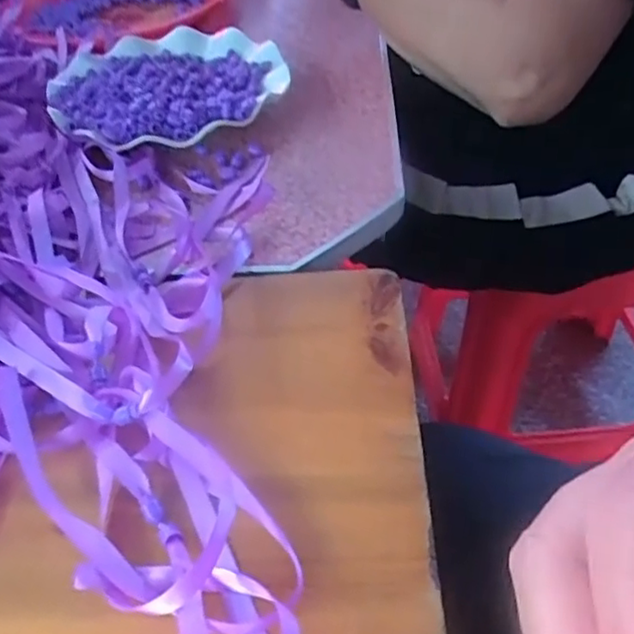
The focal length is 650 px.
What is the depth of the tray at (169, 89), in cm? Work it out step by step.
Edges: (47, 111), (288, 69)
Real size: about 19.6 cm
Size in the image = sqrt((288 - 47)^2 + (111 - 69)^2) = 245 px
Distance from the camera = focal length * real size / size in the image = 650 * 19.6 / 245 = 52.0 cm
